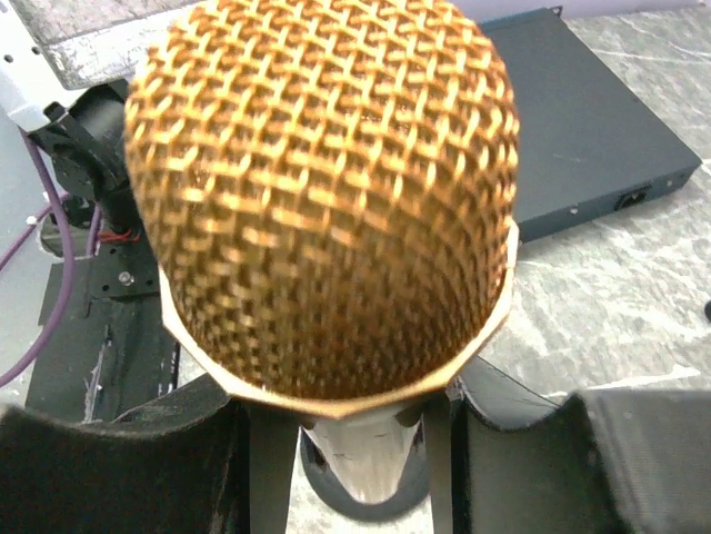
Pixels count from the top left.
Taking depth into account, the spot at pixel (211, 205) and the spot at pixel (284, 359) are 0.027 meters apart.
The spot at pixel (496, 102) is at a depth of 0.071 meters.
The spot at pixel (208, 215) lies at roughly 0.065 meters from the camera.
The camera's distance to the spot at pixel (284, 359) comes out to 0.076 meters.
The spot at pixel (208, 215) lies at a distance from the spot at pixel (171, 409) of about 0.034 meters.
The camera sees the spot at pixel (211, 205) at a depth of 0.064 meters.
